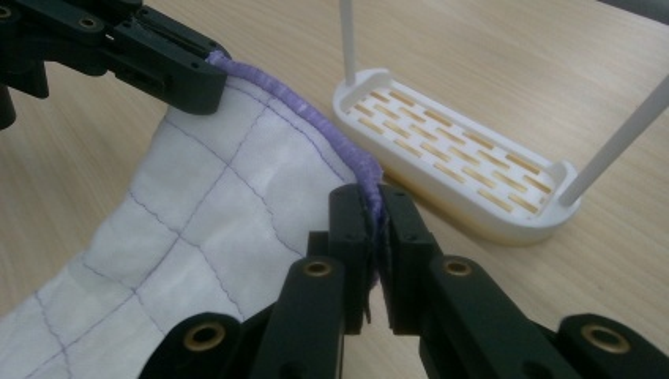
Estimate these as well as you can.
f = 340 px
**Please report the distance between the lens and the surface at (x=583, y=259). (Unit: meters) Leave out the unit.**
0.194

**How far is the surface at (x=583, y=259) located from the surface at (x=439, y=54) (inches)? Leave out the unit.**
7.8

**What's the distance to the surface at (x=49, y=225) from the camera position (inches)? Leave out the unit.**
8.9

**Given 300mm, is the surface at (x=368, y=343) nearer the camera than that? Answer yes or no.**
yes

